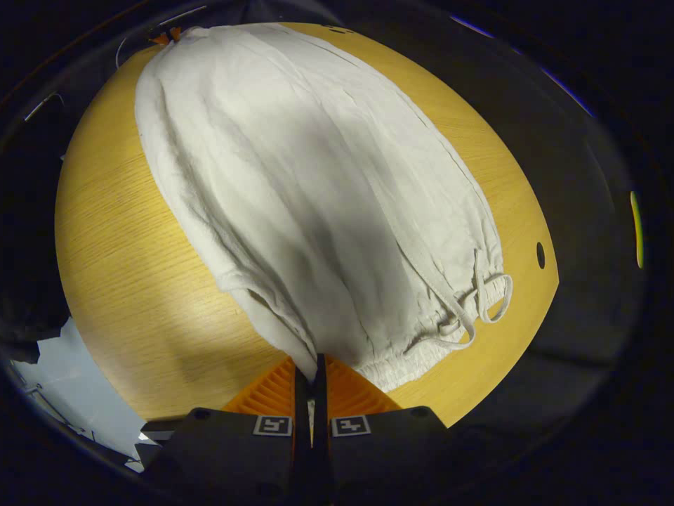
what is distance of the spot at pixel (298, 173) to the camera
Use inches. No need to be exact.
The spot at pixel (298, 173) sits about 6 inches away.
the camera and the spot at pixel (211, 266) more than 8 inches apart?
no
Depth reading at the spot at pixel (227, 279) in inches? No need to be exact.
The camera is 4 inches from the spot at pixel (227, 279).
For the log: distance between the spot at pixel (453, 162) and the spot at pixel (211, 266) in inches? No need to be exact.
Somewhere around 10 inches.
I need to know which of the spot at pixel (246, 323) and the spot at pixel (442, 289) is farther from the camera.
The more distant is the spot at pixel (442, 289).
